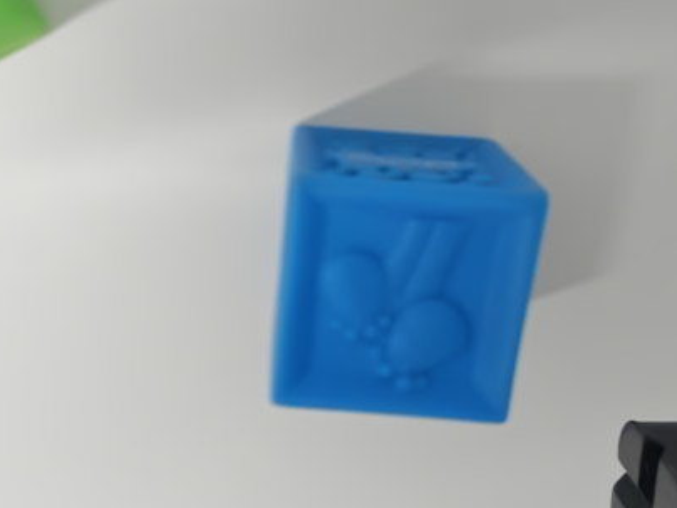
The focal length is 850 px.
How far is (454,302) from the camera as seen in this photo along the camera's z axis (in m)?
0.189

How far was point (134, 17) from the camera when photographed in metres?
0.213

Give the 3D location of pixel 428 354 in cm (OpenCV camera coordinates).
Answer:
(2.0, 2.2, 19.2)

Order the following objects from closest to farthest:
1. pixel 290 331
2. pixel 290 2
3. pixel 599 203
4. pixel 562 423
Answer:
pixel 290 331, pixel 290 2, pixel 599 203, pixel 562 423

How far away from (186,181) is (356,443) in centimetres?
9.4

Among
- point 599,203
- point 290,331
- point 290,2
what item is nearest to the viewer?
point 290,331

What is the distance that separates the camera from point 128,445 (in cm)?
25.4

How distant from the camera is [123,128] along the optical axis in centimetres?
22.2

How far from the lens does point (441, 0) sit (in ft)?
0.707

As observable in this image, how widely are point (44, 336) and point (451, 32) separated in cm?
14.1

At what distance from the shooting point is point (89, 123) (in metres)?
0.221

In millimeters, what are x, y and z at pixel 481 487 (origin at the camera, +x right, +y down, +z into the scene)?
(43, 70, 264)

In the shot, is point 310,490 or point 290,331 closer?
point 290,331

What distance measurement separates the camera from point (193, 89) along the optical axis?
8.65 inches

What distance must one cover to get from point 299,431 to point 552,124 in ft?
0.375

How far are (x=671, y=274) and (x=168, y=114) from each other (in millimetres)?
146

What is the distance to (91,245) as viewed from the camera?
233 millimetres

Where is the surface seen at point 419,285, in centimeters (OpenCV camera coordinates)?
(1.8, 0.7, 18.8)

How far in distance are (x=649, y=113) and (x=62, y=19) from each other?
0.508 feet

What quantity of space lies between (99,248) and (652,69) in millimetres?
155

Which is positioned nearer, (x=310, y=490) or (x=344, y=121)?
(x=344, y=121)

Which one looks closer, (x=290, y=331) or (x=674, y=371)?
(x=290, y=331)

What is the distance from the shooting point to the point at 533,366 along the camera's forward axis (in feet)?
0.824
